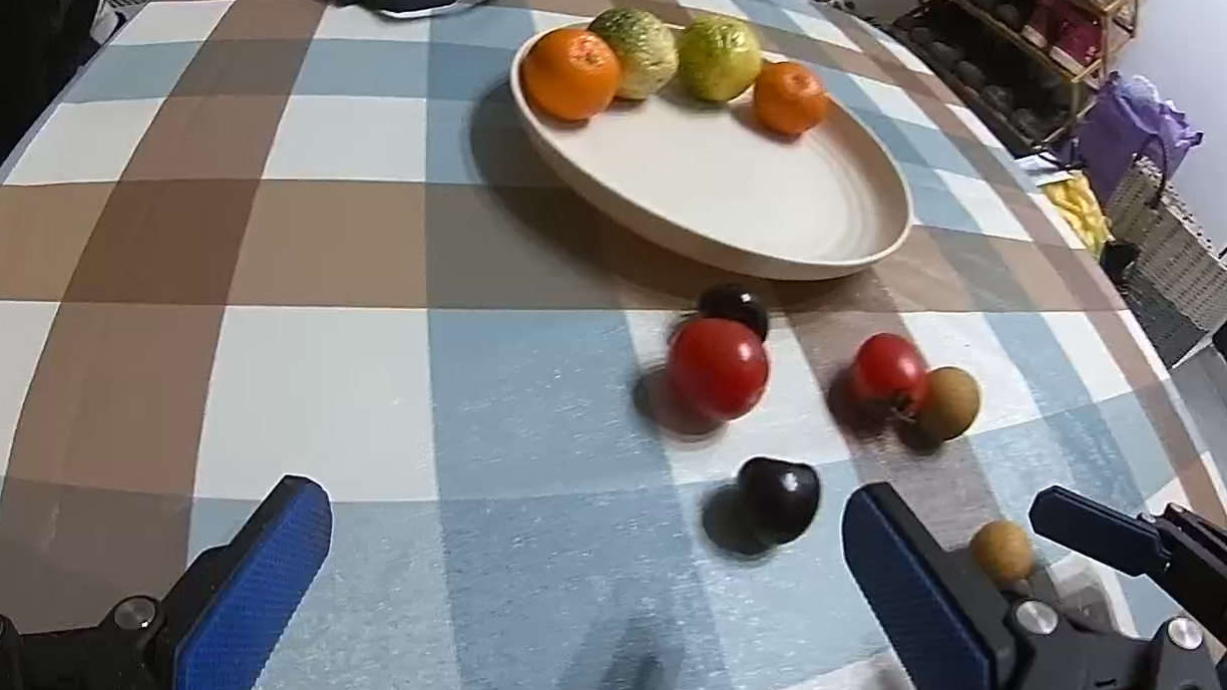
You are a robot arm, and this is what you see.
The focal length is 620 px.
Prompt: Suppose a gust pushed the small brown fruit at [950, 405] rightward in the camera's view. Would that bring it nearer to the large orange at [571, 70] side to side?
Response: No

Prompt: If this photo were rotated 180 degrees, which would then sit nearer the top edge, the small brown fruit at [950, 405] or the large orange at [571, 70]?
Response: The small brown fruit

